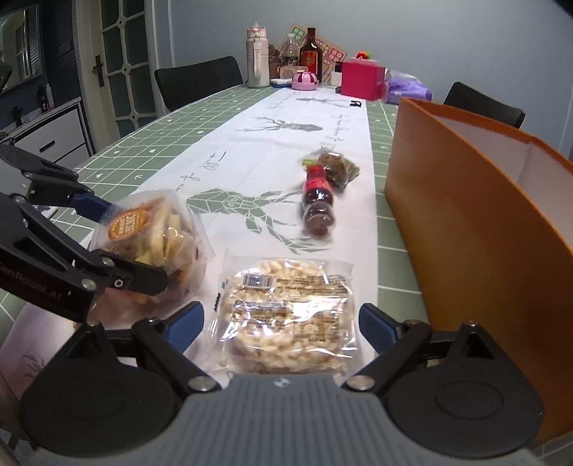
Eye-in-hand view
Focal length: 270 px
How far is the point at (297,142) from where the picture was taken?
about 16.4 inches
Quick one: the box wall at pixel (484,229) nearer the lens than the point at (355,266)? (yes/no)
yes
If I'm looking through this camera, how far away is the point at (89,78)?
about 50.1 inches
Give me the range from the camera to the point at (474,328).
about 2.8 inches
